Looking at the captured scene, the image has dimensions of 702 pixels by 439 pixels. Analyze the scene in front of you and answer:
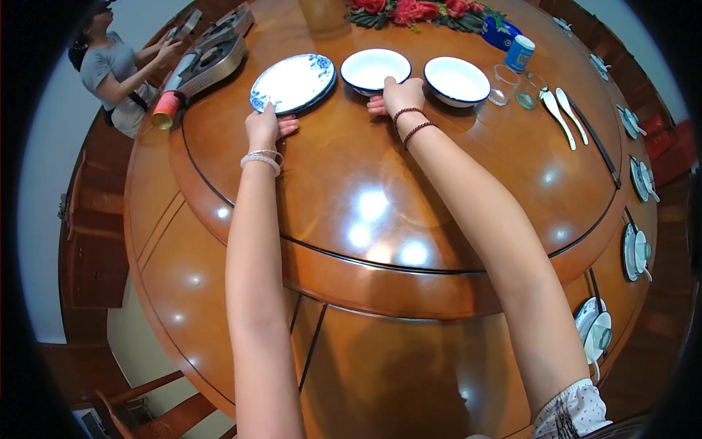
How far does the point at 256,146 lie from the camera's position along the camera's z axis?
25.8 cm

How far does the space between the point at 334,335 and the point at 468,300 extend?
8.39 inches

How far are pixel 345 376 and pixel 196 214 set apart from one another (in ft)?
1.249

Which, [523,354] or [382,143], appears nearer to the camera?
[523,354]

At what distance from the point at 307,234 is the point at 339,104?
221 millimetres

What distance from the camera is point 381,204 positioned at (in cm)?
29.4

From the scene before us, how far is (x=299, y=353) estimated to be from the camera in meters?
0.330

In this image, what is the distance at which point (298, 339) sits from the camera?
335 millimetres

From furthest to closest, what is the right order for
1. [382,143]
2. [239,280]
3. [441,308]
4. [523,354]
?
1. [382,143]
2. [441,308]
3. [239,280]
4. [523,354]

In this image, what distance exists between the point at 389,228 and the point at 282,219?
0.494 feet

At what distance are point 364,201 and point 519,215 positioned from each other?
191mm

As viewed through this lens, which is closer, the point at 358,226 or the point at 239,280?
the point at 239,280

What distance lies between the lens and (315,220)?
0.298 m

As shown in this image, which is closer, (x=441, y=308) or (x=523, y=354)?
(x=523, y=354)

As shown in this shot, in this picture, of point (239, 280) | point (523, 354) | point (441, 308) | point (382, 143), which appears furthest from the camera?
point (382, 143)

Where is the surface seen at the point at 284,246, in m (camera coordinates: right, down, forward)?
(-0.109, 0.030, 0.296)

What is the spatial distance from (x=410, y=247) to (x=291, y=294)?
0.210m

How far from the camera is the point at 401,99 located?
0.243m

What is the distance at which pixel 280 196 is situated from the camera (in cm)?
31.1

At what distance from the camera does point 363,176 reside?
303 mm

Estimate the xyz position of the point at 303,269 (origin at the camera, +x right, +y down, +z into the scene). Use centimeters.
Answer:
(-7.9, 6.0, 28.6)

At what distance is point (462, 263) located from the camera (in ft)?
0.878

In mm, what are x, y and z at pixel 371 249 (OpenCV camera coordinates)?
(11, 31, 281)
